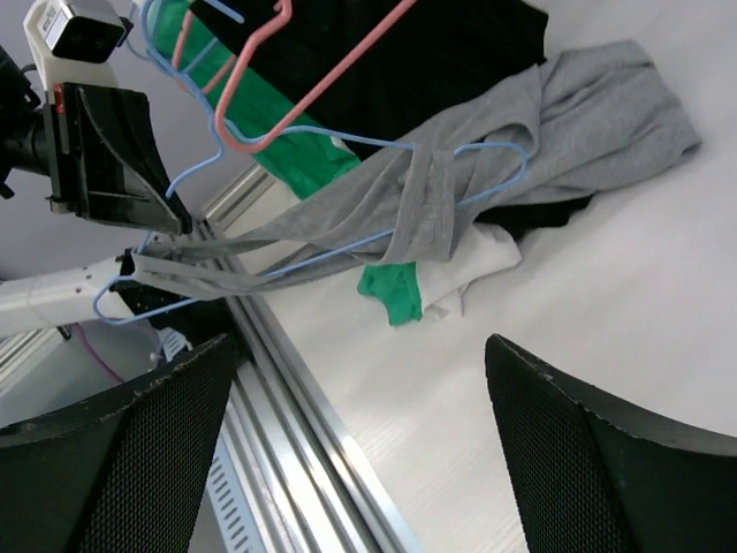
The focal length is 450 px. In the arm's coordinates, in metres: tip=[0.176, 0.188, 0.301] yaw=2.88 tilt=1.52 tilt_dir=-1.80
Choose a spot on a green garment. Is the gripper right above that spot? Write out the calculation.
Green garment: at (305, 160)
Spot straight below the gripper: (516, 499)
Error right in the picture: about -0.164 m
Error up in the picture: about 0.376 m
Picture right, in the arm's axes = (cos(yaw), sin(yaw)) = (cos(2.88), sin(2.88)) = (-0.966, 0.259)
Picture up, in the arm's axes = (-sin(yaw), cos(yaw)) = (-0.259, -0.966)
Move = error right * picture right + error up * picture up = -0.164 * (-0.966, 0.259) + 0.376 * (-0.259, -0.966) = (0.061, -0.406) m
New position = tip + move = (0.176, 0.188) + (0.061, -0.406) = (0.237, -0.218) m
Distance to move = sqrt(0.061^2 + (-0.406)^2) = 0.411 m
Lined up (within 0.02 m)? 0.411 >= 0.02, so no
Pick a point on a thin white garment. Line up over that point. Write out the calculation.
Thin white garment: at (487, 250)
Spot straight below the gripper: (516, 499)
Error right in the picture: about 0.021 m, ignoring height (the point only appears left of the landing spot because of the viewpoint)
Error up in the picture: about 0.215 m
Picture right, in the arm's axes = (cos(yaw), sin(yaw)) = (cos(2.88), sin(2.88)) = (-0.966, 0.259)
Picture up, in the arm's axes = (-sin(yaw), cos(yaw)) = (-0.259, -0.966)
Move = error right * picture right + error up * picture up = 0.021 * (-0.966, 0.259) + 0.215 * (-0.259, -0.966) = (-0.076, -0.202) m
New position = tip + move = (0.176, 0.188) + (-0.076, -0.202) = (0.100, -0.014) m
Distance to move = sqrt((-0.076)^2 + (-0.202)^2) = 0.216 m
Lined up to begin with (within 0.02 m)? 0.216 >= 0.02, so no
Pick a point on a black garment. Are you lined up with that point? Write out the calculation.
Black garment: at (449, 51)
Spot straight below the gripper: (516, 499)
Error right in the picture: about 0.036 m, ignoring height (the point only appears left of the landing spot because of the viewpoint)
Error up in the picture: about 0.378 m
Picture right, in the arm's axes = (cos(yaw), sin(yaw)) = (cos(2.88), sin(2.88)) = (-0.966, 0.259)
Picture up, in the arm's axes = (-sin(yaw), cos(yaw)) = (-0.259, -0.966)
Move = error right * picture right + error up * picture up = 0.036 * (-0.966, 0.259) + 0.378 * (-0.259, -0.966) = (-0.133, -0.356) m
New position = tip + move = (0.176, 0.188) + (-0.133, -0.356) = (0.043, -0.168) m
Distance to move = sqrt((-0.133)^2 + (-0.356)^2) = 0.380 m
Lined up (within 0.02 m)? 0.380 >= 0.02, so no
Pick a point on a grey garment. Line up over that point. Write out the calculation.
Grey garment: at (597, 121)
Spot straight below the gripper: (516, 499)
Error right in the picture: about 0.154 m
Error up in the picture: about 0.325 m
Picture right, in the arm's axes = (cos(yaw), sin(yaw)) = (cos(2.88), sin(2.88)) = (-0.966, 0.259)
Picture up, in the arm's axes = (-sin(yaw), cos(yaw)) = (-0.259, -0.966)
Move = error right * picture right + error up * picture up = 0.154 * (-0.966, 0.259) + 0.325 * (-0.259, -0.966) = (-0.233, -0.274) m
New position = tip + move = (0.176, 0.188) + (-0.233, -0.274) = (-0.057, -0.086) m
Distance to move = sqrt((-0.233)^2 + (-0.274)^2) = 0.360 m
Lined up to begin with (within 0.02 m)? 0.360 >= 0.02, so no
